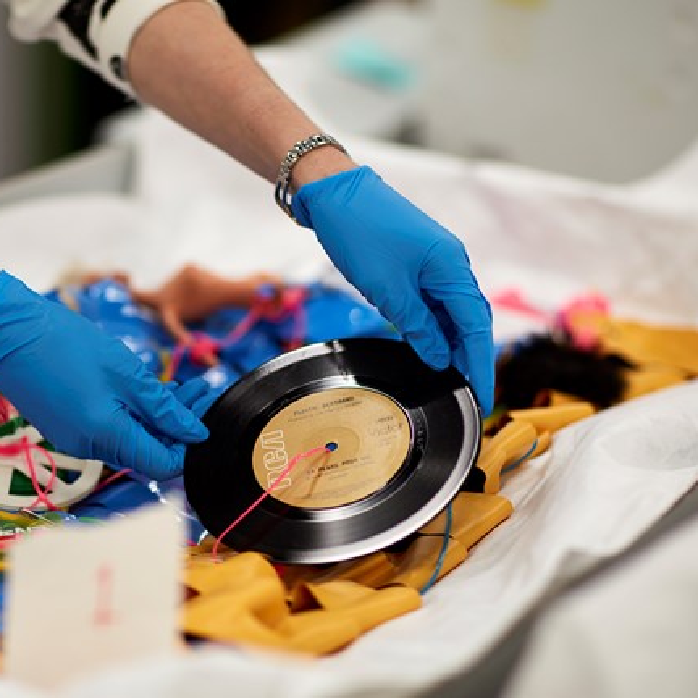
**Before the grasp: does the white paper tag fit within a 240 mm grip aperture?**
Yes

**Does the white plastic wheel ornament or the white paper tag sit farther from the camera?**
I'd go with the white plastic wheel ornament.

